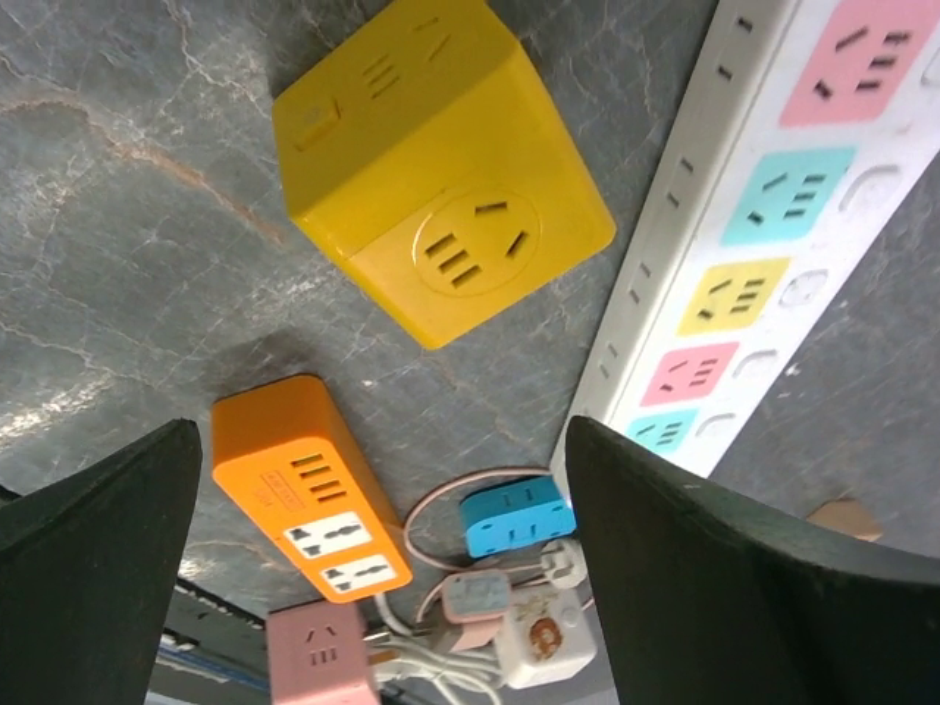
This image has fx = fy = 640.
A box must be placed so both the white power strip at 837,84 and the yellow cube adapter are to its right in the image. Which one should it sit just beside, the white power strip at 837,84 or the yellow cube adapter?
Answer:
The yellow cube adapter
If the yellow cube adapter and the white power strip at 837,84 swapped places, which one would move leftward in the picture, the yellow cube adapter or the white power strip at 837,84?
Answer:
The white power strip
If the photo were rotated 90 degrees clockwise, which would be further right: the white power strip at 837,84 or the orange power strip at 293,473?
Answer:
The white power strip
